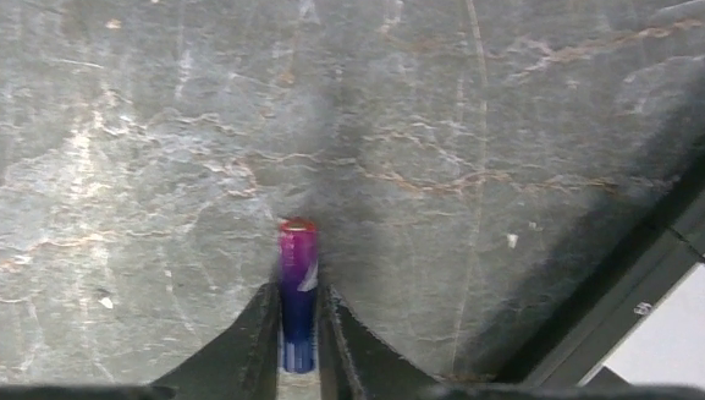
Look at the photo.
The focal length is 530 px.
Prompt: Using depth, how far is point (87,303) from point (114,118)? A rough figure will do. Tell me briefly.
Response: Straight-line distance, point (87,303) to point (114,118): 5 centimeters.

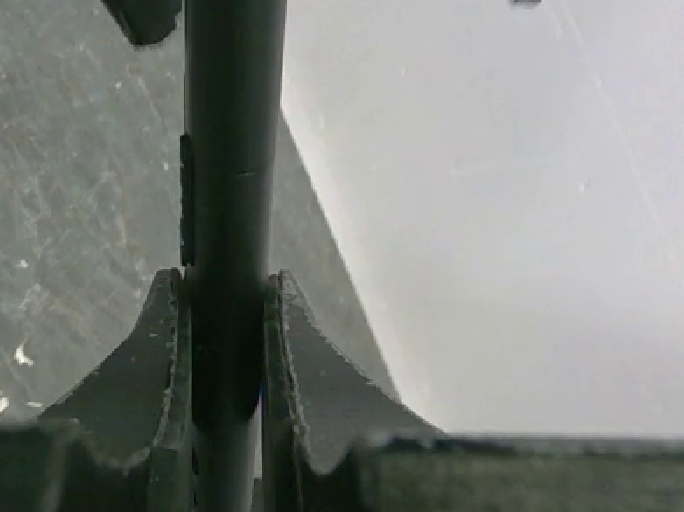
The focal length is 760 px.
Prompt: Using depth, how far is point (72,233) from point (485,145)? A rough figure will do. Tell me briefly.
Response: Straight-line distance, point (72,233) to point (485,145): 35 centimeters.

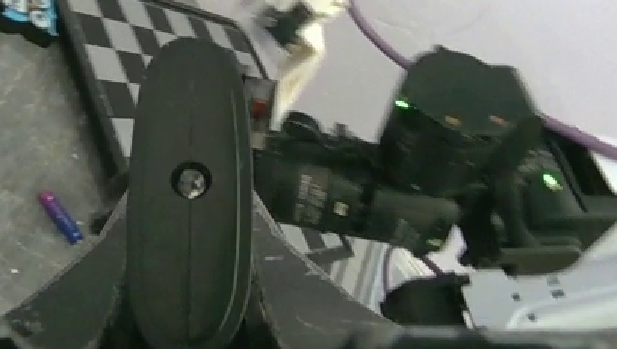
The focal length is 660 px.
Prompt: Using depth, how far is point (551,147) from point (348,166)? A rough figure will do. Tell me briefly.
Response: Straight-line distance, point (551,147) to point (348,166): 13 centimeters.

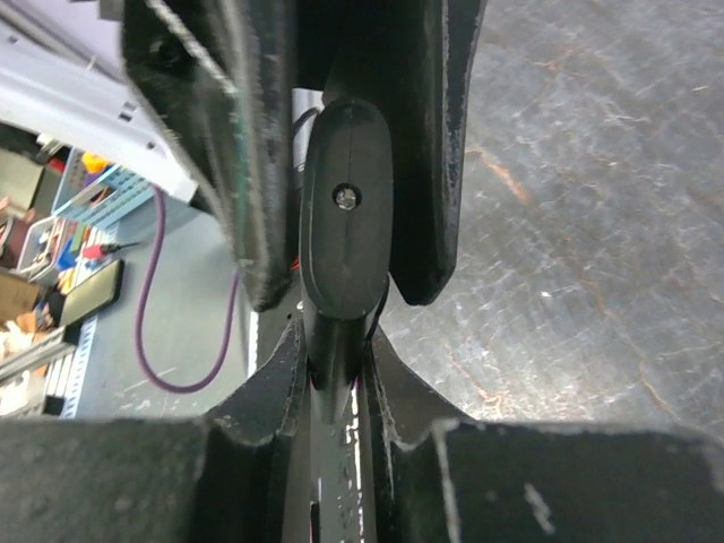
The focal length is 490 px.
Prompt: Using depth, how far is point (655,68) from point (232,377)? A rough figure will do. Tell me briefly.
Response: Straight-line distance, point (655,68) to point (232,377): 45 centimeters.

